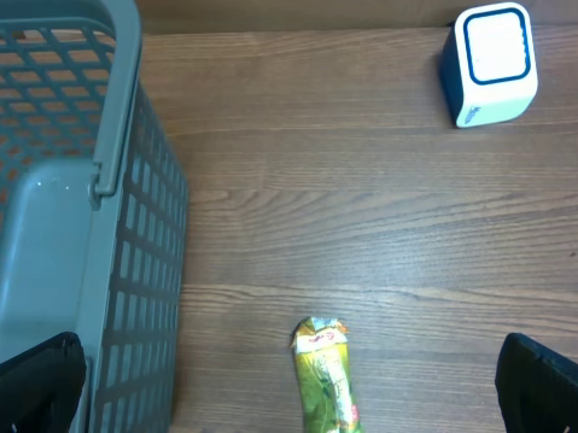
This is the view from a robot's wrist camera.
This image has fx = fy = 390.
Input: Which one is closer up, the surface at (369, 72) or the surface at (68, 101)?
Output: the surface at (68, 101)
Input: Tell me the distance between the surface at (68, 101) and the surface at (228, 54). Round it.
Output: roughly 0.26 m
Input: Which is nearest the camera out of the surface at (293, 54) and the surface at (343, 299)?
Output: the surface at (343, 299)
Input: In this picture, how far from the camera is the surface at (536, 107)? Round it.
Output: roughly 0.53 m
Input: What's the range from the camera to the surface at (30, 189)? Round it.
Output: roughly 0.52 m
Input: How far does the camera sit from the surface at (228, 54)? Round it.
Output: roughly 0.58 m
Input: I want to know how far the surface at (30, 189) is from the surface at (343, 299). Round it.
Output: roughly 0.44 m
